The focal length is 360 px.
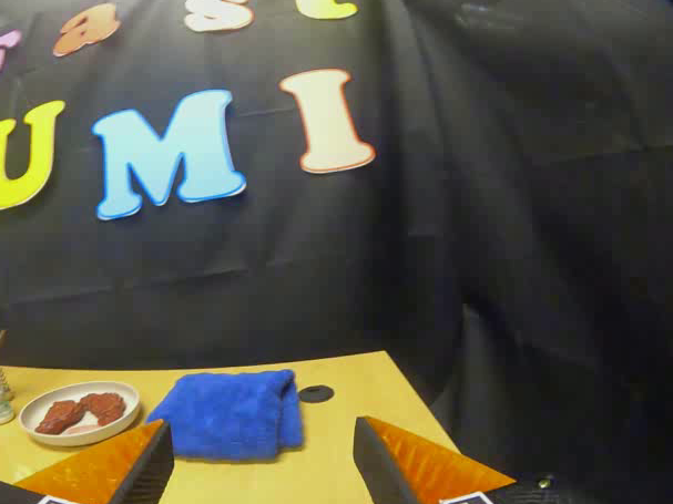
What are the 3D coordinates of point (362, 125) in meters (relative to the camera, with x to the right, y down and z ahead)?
(0.055, -0.264, 0.618)

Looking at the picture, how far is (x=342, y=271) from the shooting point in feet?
2.138

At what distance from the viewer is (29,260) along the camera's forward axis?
53.8cm

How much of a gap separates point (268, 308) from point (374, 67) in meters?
0.537

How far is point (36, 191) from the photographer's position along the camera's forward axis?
53.8 cm

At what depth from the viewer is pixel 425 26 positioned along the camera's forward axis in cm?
47.4

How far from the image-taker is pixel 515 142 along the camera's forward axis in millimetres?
533

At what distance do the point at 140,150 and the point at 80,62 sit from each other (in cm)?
34.2

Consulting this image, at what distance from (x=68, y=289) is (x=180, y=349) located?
10.75 inches

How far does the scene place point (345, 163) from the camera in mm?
631

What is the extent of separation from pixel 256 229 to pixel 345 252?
16.6 centimetres

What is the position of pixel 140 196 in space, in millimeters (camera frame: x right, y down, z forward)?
(-356, -124, 582)

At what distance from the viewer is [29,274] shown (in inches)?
21.15

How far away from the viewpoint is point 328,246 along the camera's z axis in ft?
2.113

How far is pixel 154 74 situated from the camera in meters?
0.572

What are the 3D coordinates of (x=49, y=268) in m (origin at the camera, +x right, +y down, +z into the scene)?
(-0.571, 0.030, 0.548)

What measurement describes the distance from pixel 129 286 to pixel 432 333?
24.10 inches

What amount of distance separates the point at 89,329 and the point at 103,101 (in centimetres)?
54.9
